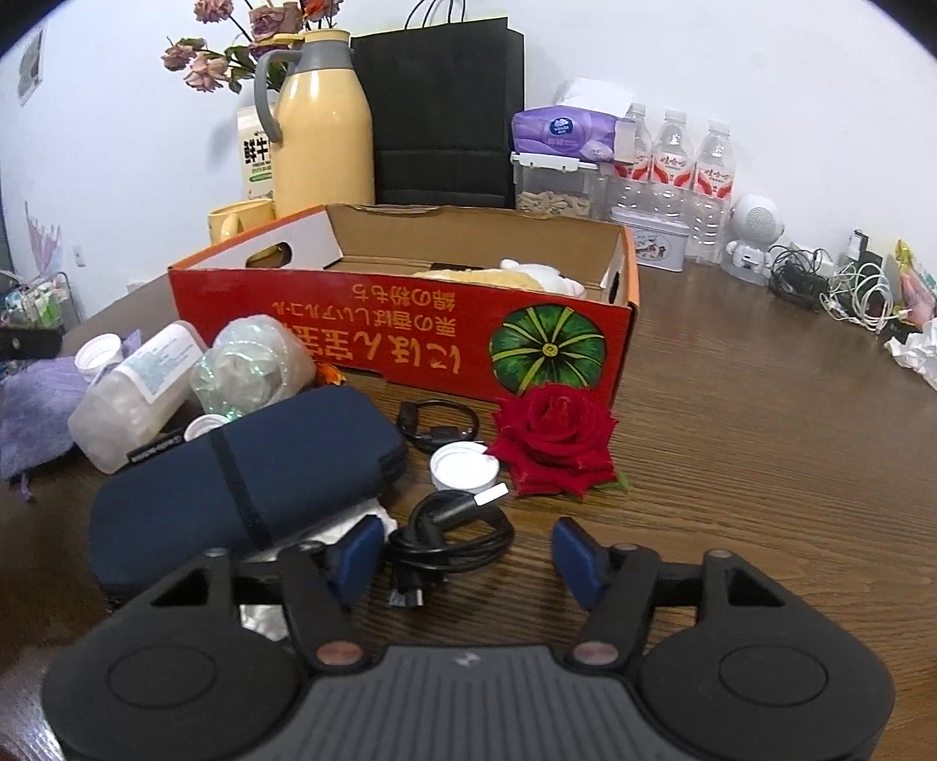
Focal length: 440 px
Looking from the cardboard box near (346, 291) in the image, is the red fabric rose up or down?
Down.
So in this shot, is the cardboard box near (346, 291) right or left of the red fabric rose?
Left.
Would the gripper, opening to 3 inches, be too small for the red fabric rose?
No.
